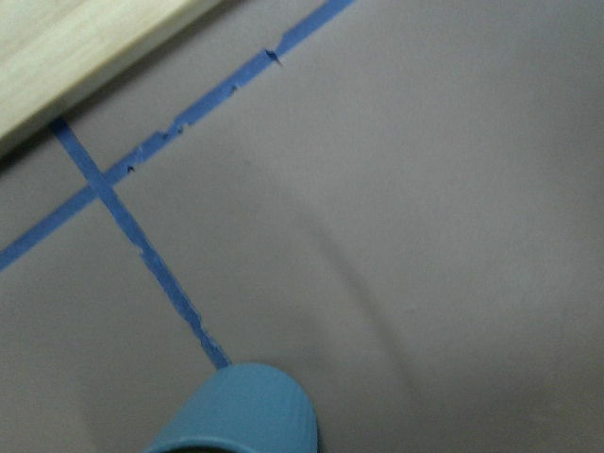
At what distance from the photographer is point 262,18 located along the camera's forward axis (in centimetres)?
25.5

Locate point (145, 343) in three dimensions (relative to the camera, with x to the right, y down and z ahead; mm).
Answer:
(-93, 70, 257)

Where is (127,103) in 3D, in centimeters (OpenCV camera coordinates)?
(-10.4, -7.2, 25.9)

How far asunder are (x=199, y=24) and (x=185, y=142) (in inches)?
2.78

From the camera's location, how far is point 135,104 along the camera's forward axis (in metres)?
0.259

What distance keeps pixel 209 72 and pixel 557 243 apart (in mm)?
222

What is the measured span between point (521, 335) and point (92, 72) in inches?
11.13

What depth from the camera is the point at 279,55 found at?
254 millimetres

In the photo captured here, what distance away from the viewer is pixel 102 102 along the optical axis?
0.260 metres

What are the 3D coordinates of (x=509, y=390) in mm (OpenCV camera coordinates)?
(116, 93, 245)

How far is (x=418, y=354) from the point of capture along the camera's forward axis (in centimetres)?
24.8

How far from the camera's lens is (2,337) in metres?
0.262

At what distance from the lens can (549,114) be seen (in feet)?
0.806

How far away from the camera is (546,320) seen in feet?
0.800

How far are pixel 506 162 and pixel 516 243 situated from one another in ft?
0.150

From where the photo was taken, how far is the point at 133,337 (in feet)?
0.845

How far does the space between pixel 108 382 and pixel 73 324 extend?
0.041 m

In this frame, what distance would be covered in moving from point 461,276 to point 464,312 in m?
0.021
